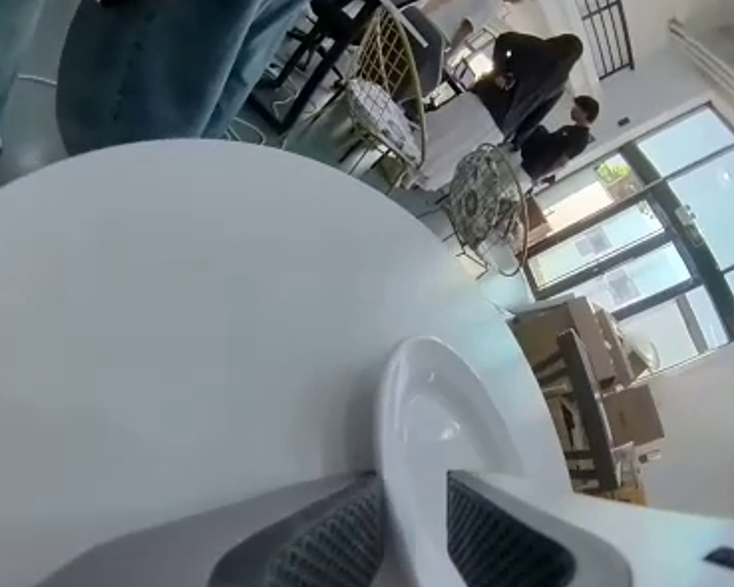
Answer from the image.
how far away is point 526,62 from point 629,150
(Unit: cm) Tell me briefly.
approx 409 centimeters
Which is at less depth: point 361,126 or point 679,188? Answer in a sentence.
Point 361,126 is nearer the lens.
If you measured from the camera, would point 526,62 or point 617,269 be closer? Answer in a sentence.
Point 526,62 is closer.
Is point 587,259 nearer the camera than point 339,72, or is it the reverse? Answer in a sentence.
Point 339,72 is nearer.
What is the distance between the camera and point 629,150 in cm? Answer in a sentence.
Its depth is about 359 centimeters.
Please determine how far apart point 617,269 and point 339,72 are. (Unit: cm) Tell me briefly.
Roughly 427 centimeters.
